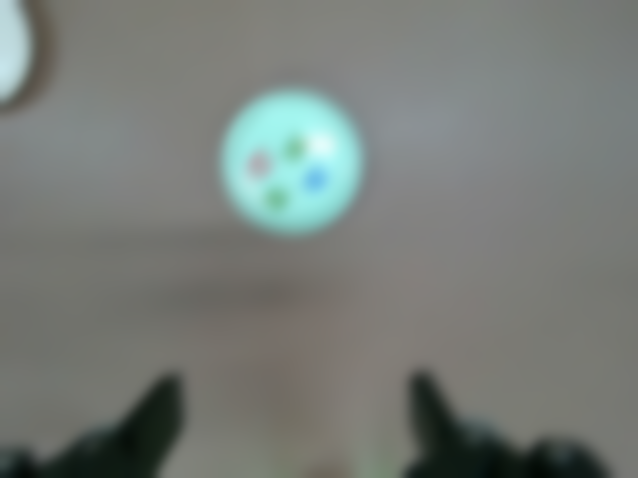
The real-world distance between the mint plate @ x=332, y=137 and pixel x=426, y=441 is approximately 486 millimeters.
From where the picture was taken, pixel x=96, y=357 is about 634 millimeters away.
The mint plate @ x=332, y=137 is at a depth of 561 millimeters.
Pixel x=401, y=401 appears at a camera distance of 636 millimeters.
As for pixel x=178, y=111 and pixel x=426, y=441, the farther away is pixel x=178, y=111.
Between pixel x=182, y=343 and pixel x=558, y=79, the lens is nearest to pixel x=558, y=79.
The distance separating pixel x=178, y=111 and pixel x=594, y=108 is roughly 601 millimeters.
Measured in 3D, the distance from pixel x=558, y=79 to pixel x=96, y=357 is 832 millimeters.
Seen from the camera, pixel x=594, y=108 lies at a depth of 547 millimeters.
